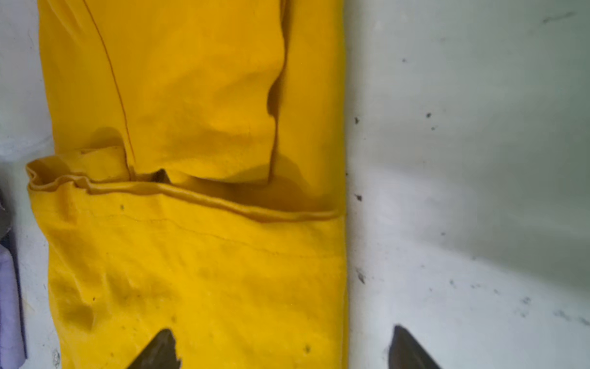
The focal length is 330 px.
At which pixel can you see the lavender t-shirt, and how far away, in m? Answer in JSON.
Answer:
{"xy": [1, 300], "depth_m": 0.296}

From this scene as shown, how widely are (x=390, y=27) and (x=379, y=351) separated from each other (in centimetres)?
12.2

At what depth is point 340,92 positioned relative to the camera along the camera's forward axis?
0.122m

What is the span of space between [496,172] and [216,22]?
0.126 metres

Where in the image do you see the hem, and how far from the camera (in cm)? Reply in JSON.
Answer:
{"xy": [189, 194], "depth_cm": 15.4}

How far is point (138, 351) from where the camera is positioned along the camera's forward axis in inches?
7.75

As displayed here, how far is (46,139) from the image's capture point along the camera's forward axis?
0.246m

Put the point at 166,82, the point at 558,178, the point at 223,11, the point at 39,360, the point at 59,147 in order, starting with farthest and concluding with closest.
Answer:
1. the point at 39,360
2. the point at 59,147
3. the point at 166,82
4. the point at 223,11
5. the point at 558,178

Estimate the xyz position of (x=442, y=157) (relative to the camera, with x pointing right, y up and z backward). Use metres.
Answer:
(0.052, 0.009, -0.116)

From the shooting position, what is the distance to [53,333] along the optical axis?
285 millimetres

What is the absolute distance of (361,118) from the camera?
0.422 feet

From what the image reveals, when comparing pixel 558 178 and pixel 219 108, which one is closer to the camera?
pixel 558 178

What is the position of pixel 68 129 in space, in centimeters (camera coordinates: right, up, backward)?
(-14.6, 3.4, -20.2)

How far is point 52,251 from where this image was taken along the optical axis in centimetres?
21.8

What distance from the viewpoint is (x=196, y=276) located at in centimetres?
16.2

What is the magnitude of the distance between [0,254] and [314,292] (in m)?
0.309

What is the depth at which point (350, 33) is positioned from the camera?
0.411ft

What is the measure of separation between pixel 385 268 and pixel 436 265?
0.019 meters

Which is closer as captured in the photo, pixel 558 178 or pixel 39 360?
pixel 558 178
